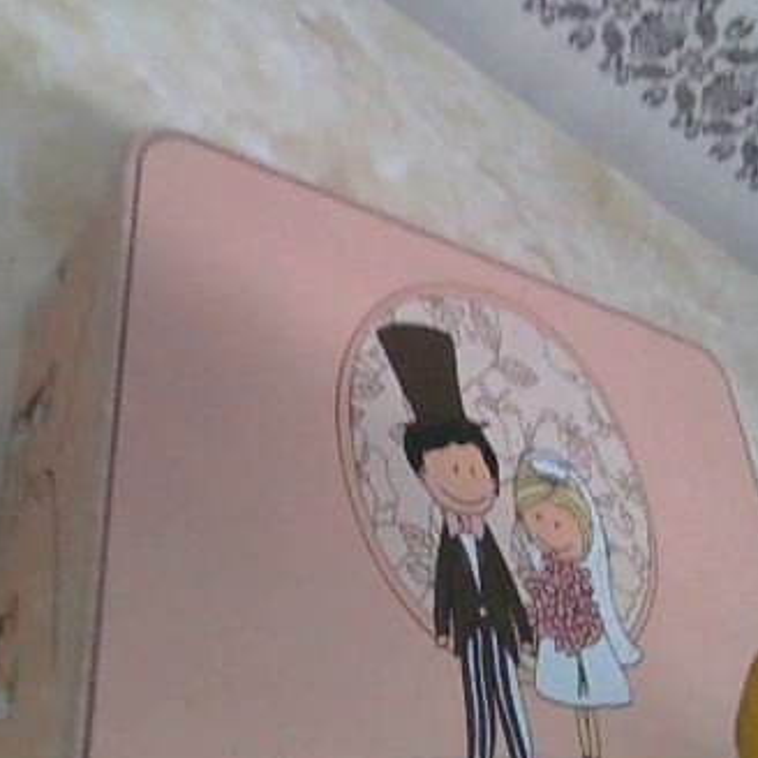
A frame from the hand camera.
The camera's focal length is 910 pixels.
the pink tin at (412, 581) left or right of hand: Right
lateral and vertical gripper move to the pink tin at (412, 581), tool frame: Right 3.0 cm; down 7.2 cm
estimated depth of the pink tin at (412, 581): 21.7 cm
